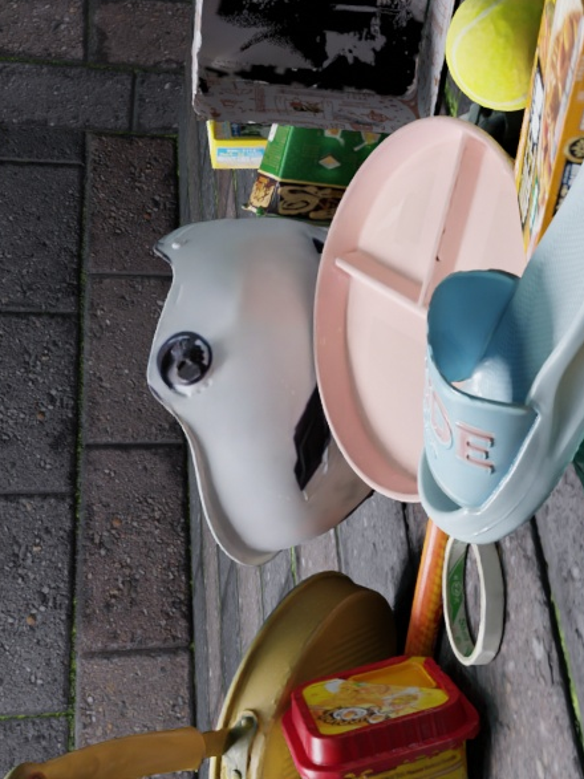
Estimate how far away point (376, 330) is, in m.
0.716
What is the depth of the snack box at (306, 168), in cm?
100.7
